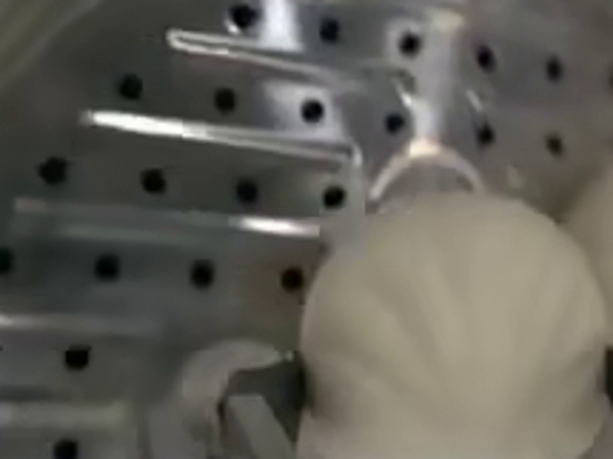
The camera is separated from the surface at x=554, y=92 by 285 millimetres.
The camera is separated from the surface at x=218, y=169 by 253 millimetres.
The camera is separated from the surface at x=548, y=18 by 282 millimetres.
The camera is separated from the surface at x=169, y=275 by 251 millimetres.
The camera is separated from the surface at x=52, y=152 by 240 millimetres.
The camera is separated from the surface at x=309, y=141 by 261 millimetres.
